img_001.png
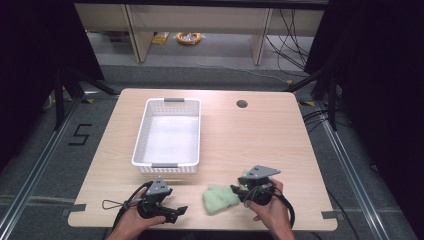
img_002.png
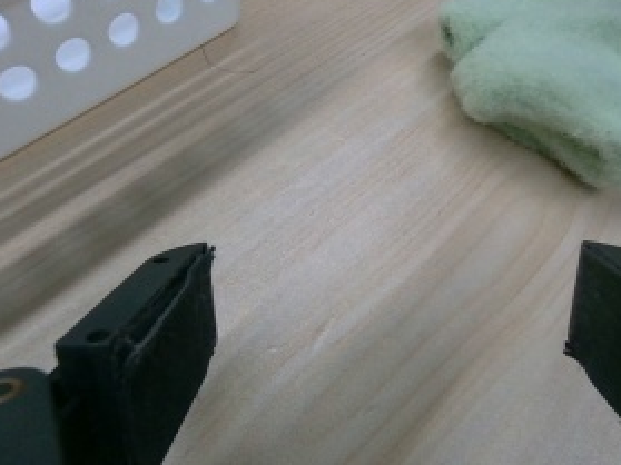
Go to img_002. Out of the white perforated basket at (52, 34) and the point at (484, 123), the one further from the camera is the point at (484, 123).
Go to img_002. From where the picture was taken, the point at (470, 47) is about 16.3 cm away.
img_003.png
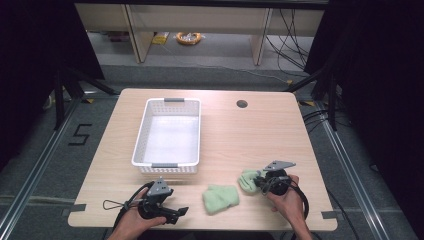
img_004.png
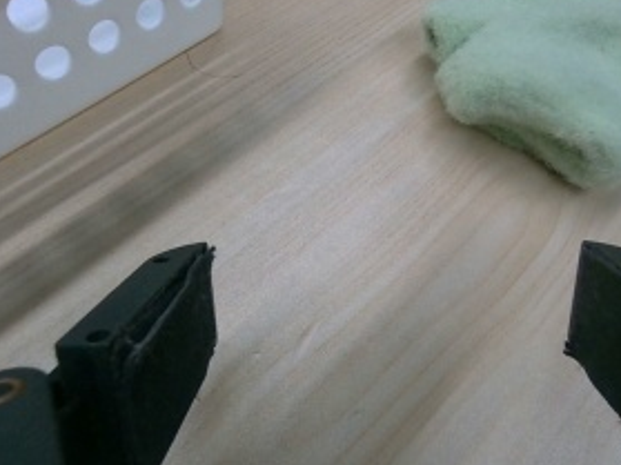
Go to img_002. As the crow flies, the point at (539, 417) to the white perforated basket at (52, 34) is 15.3 cm.
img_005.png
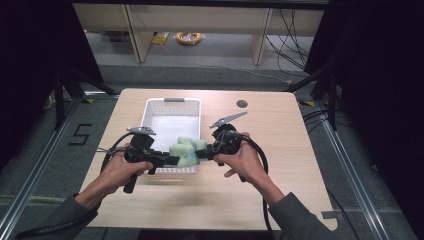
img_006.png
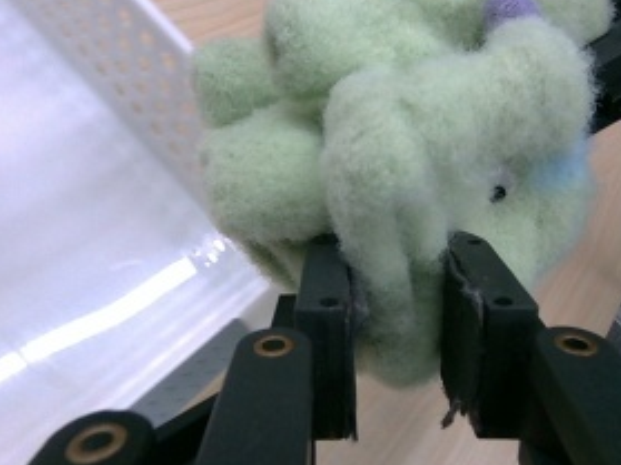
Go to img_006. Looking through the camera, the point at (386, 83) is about 8.4 cm away.
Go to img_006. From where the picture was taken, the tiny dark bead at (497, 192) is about 9.6 cm away.
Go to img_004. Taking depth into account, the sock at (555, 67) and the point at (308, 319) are 10.8 cm apart.
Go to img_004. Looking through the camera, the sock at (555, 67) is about 14.4 cm away.
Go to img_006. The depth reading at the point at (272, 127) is 9.8 cm.
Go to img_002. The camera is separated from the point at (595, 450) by 11.6 cm.
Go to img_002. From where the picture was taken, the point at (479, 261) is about 13.8 cm away.
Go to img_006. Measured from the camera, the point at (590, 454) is 4.8 cm away.
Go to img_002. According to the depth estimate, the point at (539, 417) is 11.9 cm from the camera.
